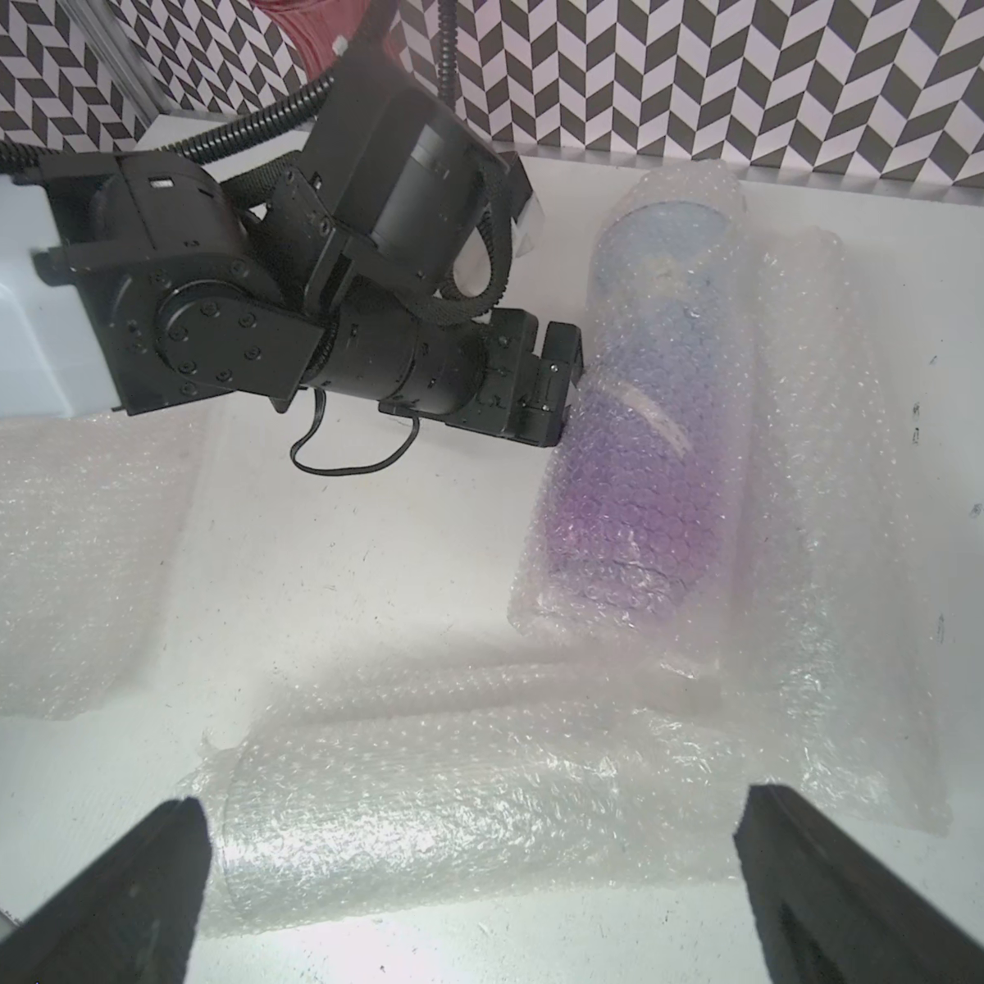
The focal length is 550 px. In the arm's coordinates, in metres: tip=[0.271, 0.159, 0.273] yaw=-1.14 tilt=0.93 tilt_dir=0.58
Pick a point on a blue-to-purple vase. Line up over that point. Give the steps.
Blue-to-purple vase: pixel (646, 444)
Where the gripper would land: (498, 805)
Offset right in the picture ≈ 0.089 m
Offset up in the picture ≈ 0.162 m
Picture right, in the arm's axes = (cos(yaw), sin(yaw)) = (cos(-1.14), sin(-1.14)) = (0.418, -0.909)
Picture up, in the arm's axes = (-sin(yaw), cos(yaw)) = (0.909, 0.418)
Move = offset right * picture right + offset up * picture up = 0.089 * (0.418, -0.909) + 0.162 * (0.909, 0.418) = (0.184, -0.013) m
Target = tip + move = (0.271, 0.159) + (0.184, -0.013) = (0.455, 0.146) m
Distance to move = sqrt(0.184^2 + (-0.013)^2) = 0.184 m
Lined up before moving (within 0.02 m)? 0.184 >= 0.02, so no
